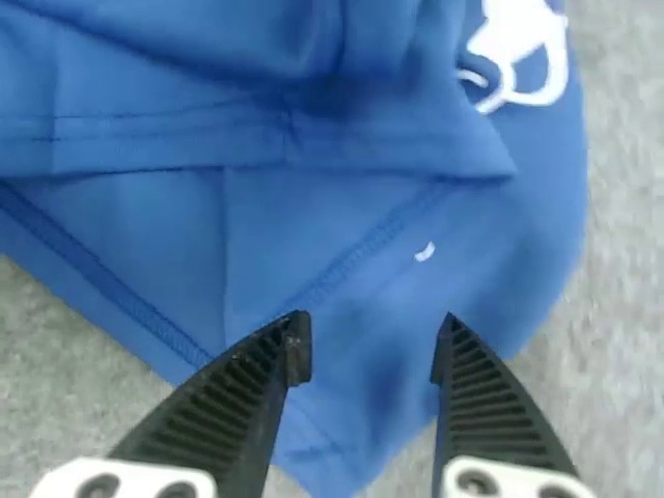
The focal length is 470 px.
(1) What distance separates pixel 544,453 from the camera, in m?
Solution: about 0.080m
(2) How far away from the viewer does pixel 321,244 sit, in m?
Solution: about 0.164m
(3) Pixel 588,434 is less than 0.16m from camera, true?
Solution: no
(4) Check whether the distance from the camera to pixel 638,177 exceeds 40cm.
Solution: no
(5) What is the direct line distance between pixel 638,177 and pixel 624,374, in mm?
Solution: about 85mm
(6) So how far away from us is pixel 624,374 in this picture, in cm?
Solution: about 20.5cm
